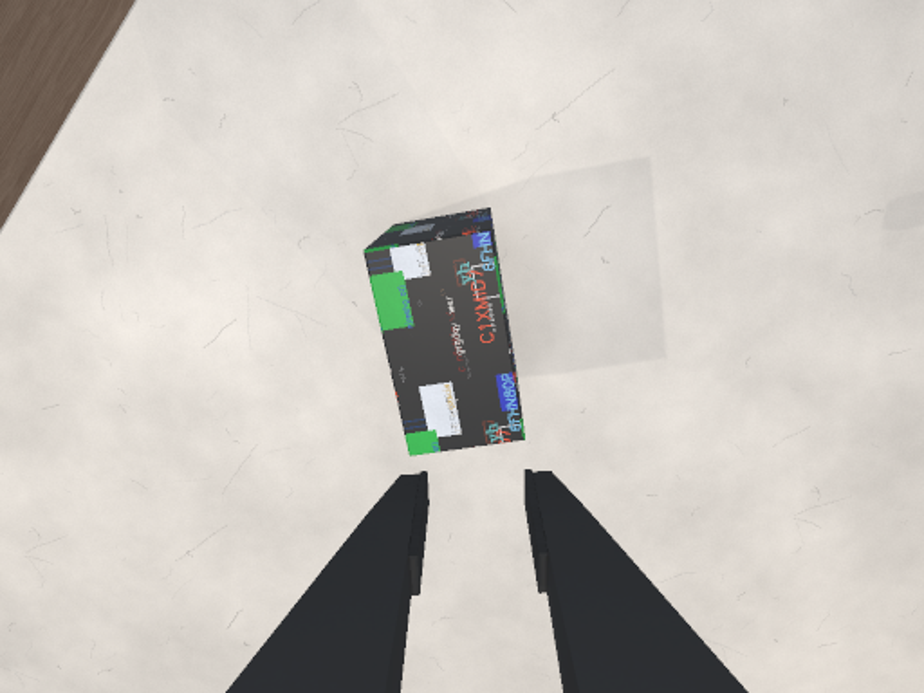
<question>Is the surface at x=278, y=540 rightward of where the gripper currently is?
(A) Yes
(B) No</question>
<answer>(B)</answer>
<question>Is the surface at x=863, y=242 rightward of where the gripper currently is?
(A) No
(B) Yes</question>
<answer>(B)</answer>
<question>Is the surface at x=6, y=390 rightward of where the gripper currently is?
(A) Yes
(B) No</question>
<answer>(B)</answer>
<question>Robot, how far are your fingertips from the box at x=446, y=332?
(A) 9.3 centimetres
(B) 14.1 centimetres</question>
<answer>(A)</answer>
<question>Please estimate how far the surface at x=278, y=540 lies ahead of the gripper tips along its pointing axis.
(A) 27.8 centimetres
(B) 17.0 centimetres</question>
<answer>(B)</answer>
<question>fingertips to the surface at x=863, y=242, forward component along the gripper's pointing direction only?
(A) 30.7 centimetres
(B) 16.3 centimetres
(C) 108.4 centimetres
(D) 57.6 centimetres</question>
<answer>(B)</answer>
